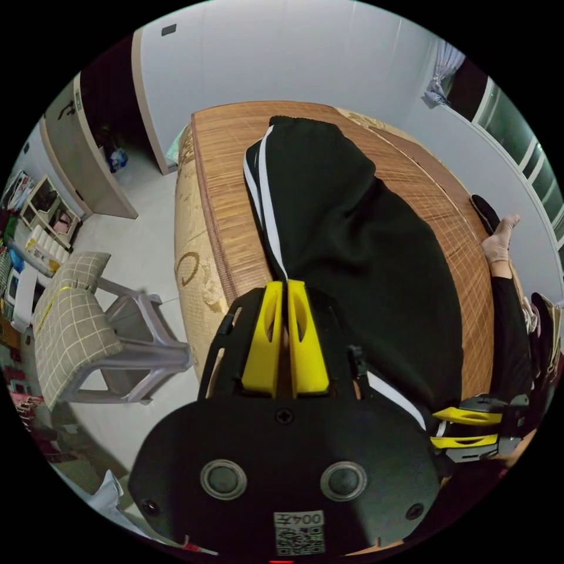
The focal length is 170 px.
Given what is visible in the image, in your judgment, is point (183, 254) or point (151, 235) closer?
point (183, 254)

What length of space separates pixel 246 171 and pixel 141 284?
1.03 metres

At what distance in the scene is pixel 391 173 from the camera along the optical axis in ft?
1.30

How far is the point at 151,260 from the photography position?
901 mm

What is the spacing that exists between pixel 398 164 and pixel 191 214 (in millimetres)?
741

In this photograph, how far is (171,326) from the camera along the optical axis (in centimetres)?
77.4

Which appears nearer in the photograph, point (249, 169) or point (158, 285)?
point (249, 169)

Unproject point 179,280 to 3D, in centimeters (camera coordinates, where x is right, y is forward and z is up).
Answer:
(-17.2, 23.7, 1.1)

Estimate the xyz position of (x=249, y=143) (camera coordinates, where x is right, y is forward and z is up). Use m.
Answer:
(-0.102, 0.363, 0.416)

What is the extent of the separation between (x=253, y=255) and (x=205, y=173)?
25.0cm

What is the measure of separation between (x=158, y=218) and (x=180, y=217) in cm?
118.9

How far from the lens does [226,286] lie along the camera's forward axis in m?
0.21

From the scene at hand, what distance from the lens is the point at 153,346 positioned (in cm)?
48.2

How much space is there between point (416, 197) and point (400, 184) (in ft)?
0.21

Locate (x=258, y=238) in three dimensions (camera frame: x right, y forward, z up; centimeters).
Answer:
(-3.9, 23.7, 7.2)

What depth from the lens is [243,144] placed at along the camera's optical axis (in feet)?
1.17

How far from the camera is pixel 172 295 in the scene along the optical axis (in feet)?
2.76

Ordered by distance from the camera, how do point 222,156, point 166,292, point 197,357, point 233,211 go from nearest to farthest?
point 197,357 < point 233,211 < point 222,156 < point 166,292

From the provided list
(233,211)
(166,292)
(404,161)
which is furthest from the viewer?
(166,292)

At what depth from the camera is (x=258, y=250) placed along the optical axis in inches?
9.03

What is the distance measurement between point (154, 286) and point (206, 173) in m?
0.88

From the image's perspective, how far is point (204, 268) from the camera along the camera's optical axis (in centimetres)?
21.9

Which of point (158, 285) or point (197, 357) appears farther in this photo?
point (158, 285)
